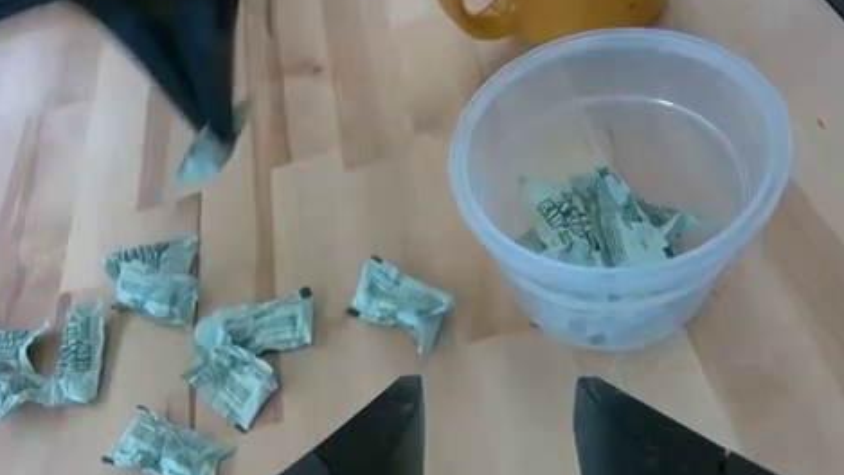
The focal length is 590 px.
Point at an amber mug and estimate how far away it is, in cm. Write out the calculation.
Position in the image: (547, 4)
Endpoints: (443, 7), (664, 7)
Size in pixels = 664 − 443 = 221 px
True size ≈ 12.3 cm
Distance = focal length × true size ÷ size in pixels = 590 × 12.3 ÷ 221 = 32.8 cm
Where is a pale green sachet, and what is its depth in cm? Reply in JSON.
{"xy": [161, 448], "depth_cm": 25.5}
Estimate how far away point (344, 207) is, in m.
0.31
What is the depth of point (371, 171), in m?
0.32
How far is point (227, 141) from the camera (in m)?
0.25
